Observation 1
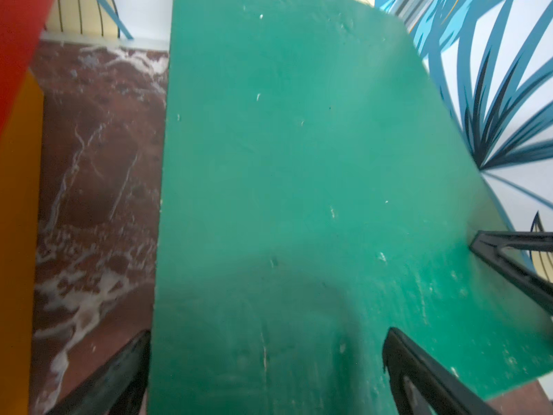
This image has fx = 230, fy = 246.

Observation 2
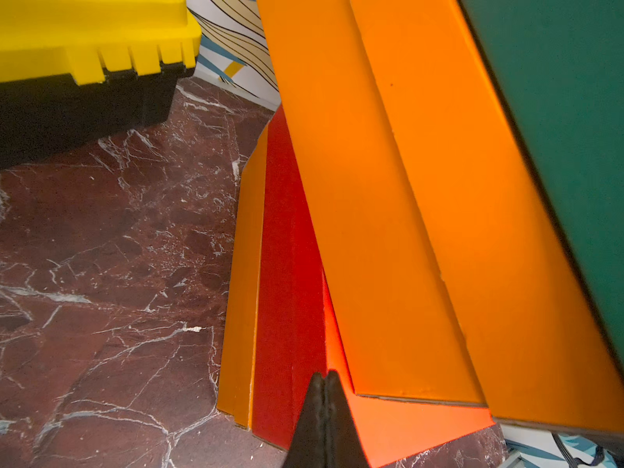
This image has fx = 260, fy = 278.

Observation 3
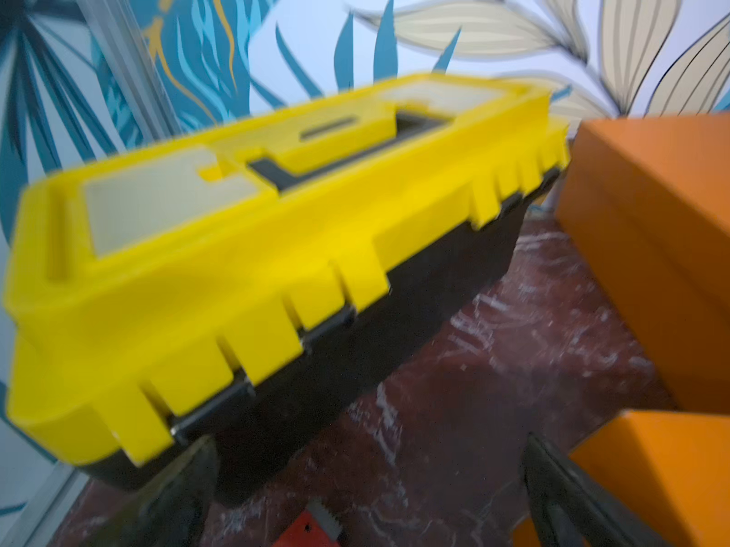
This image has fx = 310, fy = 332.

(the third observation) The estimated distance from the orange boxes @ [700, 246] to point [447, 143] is 0.197 m.
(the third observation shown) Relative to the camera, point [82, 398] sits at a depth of 0.099 m.
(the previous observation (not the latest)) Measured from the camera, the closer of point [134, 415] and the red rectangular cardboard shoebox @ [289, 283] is the red rectangular cardboard shoebox @ [289, 283].
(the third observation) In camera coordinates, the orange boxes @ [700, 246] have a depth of 0.210 m.
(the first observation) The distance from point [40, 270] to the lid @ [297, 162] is 0.203 m.
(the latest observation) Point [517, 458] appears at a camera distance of 0.215 m.
